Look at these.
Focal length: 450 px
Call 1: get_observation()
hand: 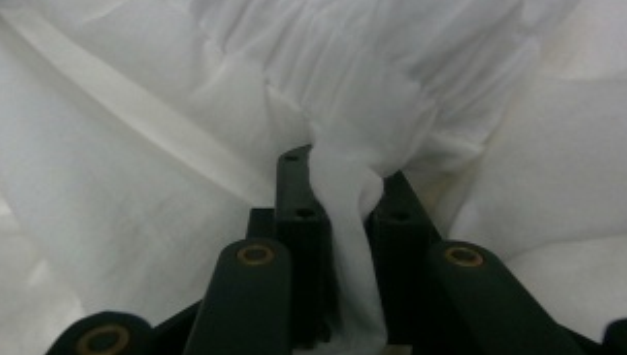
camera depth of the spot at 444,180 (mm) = 113
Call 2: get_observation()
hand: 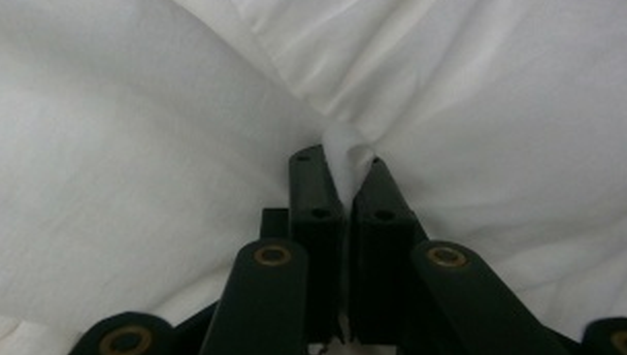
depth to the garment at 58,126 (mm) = 111
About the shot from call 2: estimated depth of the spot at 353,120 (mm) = 113
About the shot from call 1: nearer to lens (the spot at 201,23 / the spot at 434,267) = spot at 434,267
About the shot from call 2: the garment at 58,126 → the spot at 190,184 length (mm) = 39
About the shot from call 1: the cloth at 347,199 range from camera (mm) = 82
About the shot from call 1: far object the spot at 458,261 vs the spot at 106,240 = spot at 106,240
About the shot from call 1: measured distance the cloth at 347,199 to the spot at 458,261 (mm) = 22
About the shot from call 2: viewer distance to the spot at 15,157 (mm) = 108
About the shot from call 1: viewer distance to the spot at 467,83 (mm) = 100
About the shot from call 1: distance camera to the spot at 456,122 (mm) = 105
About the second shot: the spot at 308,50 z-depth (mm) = 120
